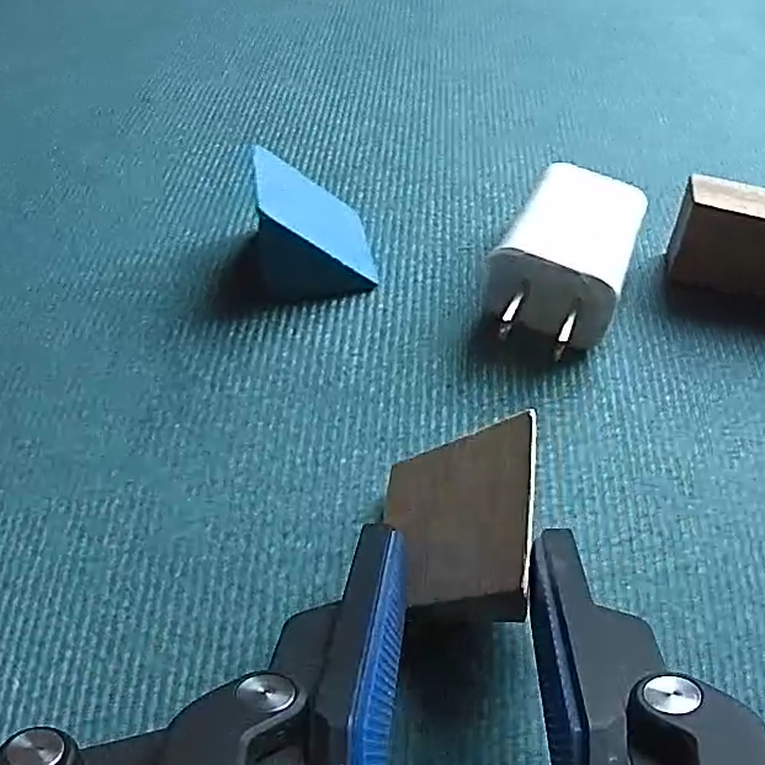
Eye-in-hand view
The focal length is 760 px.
[request] Taking the pale wooden block at [461, 503] as the fixed target, in which direction, right or left, must the brown wooden rectangular block at [749, 242] travel within the frame?
[reply] left
[request] Quick one: in the image, is the white plastic plug-in charger right of the brown wooden rectangular block at [749, 242] or left of it?
[reply] left
[request] Imagine the robot picked up the brown wooden rectangular block at [749, 242] and placed it at the pale wooden block at [461, 503]. Would it have moved the object closer to the camera or farther from the camera?
[reply] closer
[request] Is the white plastic plug-in charger wider than what fits between fingers that open to 17 mm? Reply YES or NO.
[reply] YES
